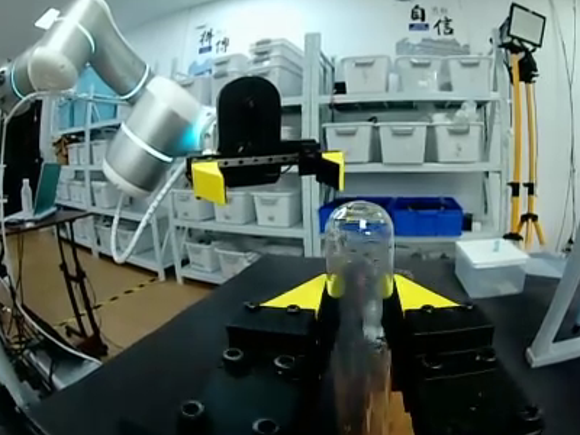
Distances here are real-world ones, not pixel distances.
How far does the spot at x=573, y=35 sit from the spot at x=444, y=186? Tell me briefly.
About 1.86 m apart.

How much distance lies between the spot at x=115, y=122 and the spot at x=506, y=205, point to point? Answer in a sentence.
It's about 3.26 m.

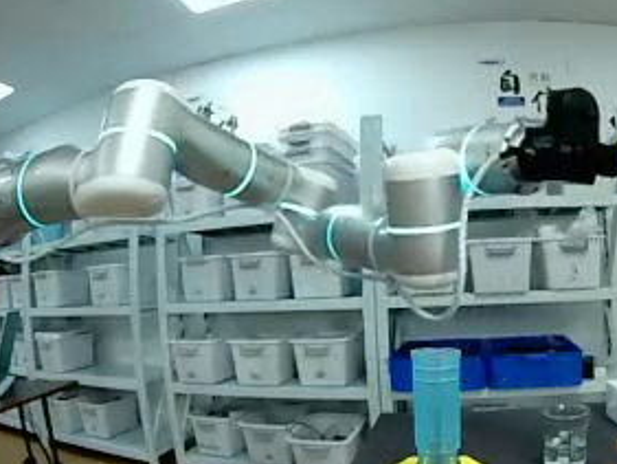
How far does the spot at x=473, y=207 sit from the spot at x=352, y=117? Tell me briefly.
About 1.11 m apart.

How much distance lies between the spot at x=62, y=421 and the spot at x=363, y=460, point to point? Answer in a sentence.
It's about 2.92 m.

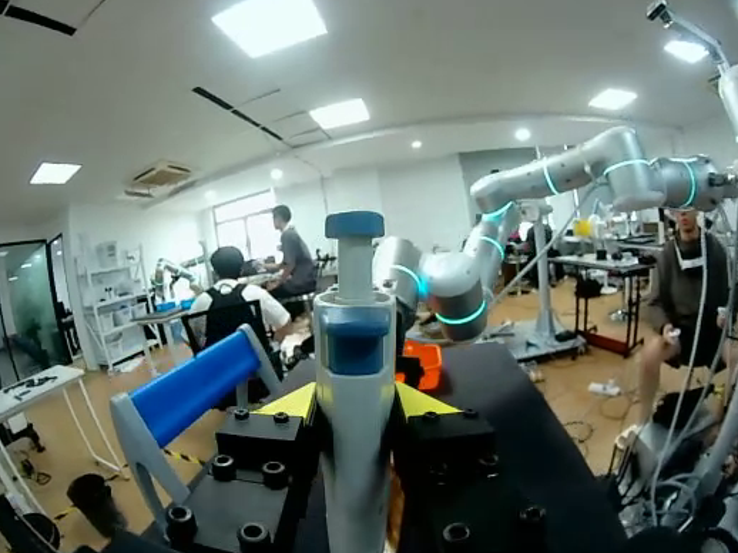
How far does the spot at x=560, y=261 sit from the pipette near x=354, y=401? Tell me briefly.
About 2.90 m apart.

How much distance lies between the spot at x=459, y=181 and the spot at x=237, y=74, point to point? Answer in a sentence.
It's about 4.39 m.

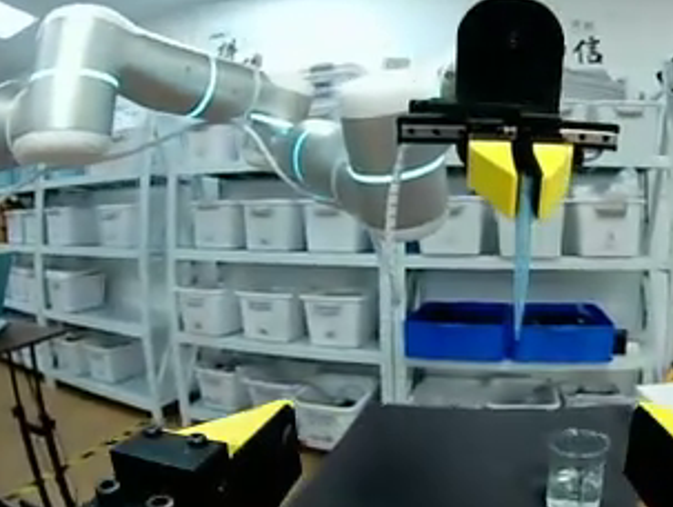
How far does the spot at x=483, y=281 sit from the spot at x=511, y=107? Tell me briefly.
About 2.15 m apart.

How much distance lies between the spot at x=112, y=50 and the spot at x=412, y=316, point to point? Answer in a sentence.
It's about 1.72 m.

